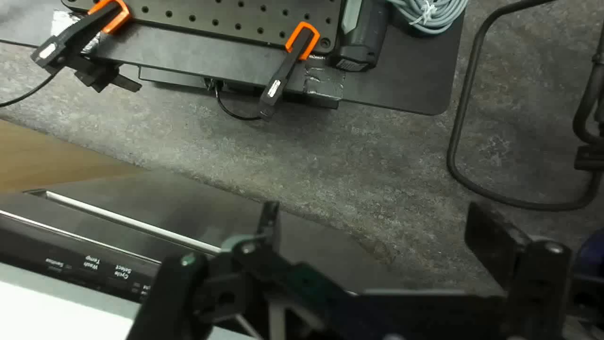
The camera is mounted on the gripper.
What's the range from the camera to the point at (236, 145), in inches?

46.2

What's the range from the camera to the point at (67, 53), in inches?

14.1

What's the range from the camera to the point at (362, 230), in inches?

48.2

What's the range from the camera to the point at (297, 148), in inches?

47.0

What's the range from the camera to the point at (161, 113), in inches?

45.1

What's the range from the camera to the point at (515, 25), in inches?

47.8

